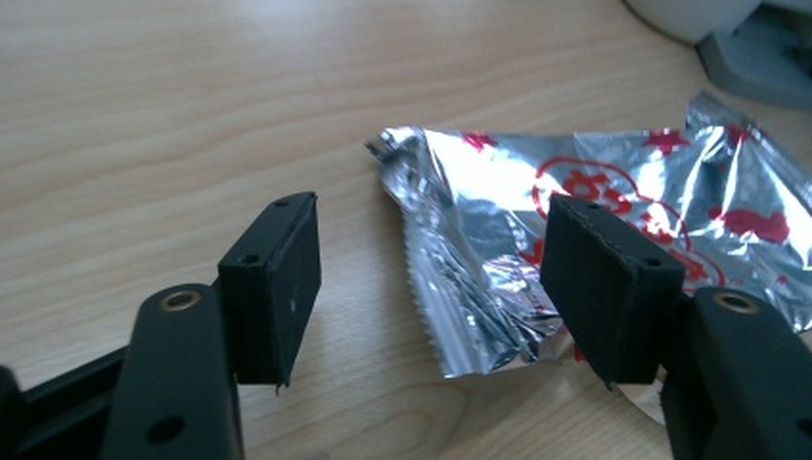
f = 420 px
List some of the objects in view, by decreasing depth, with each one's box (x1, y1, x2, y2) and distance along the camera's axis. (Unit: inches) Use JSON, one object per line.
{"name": "white and gray object", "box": [626, 0, 812, 109], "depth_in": 9.2}
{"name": "silver foil wrapper", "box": [368, 94, 812, 378], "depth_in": 5.6}

